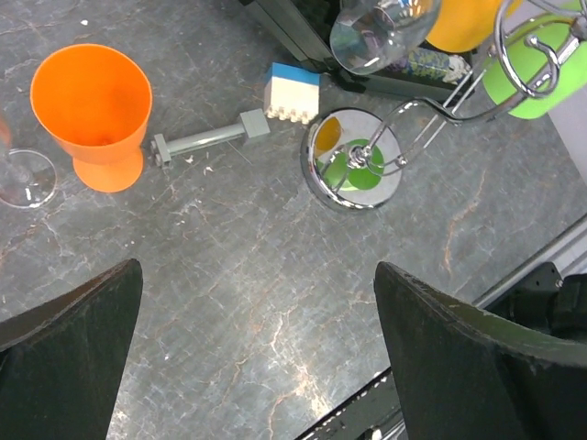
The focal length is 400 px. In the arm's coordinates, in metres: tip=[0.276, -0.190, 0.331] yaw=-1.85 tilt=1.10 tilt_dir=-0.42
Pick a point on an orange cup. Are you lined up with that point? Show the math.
Orange cup: pixel (89, 93)
Spot straight below the gripper: (184, 291)
Gap right in the image ≈ -0.097 m
Gap up in the image ≈ 0.164 m
Image right, in the arm's axes = (cos(yaw), sin(yaw)) = (cos(-1.85), sin(-1.85)) = (-0.276, -0.961)
Image up, in the arm's axes = (-sin(yaw), cos(yaw)) = (0.961, -0.276)
Move = gap right × image right + gap up × image up = -0.097 × (-0.276, -0.961) + 0.164 × (0.961, -0.276) = (0.184, 0.048) m
Target = tip + move = (0.276, -0.190) + (0.184, 0.048) = (0.460, -0.142) m
Distance to move = √(0.184² + 0.048²) = 0.190 m
Lined up (within 0.02 m)? 0.190 ≥ 0.02, so no
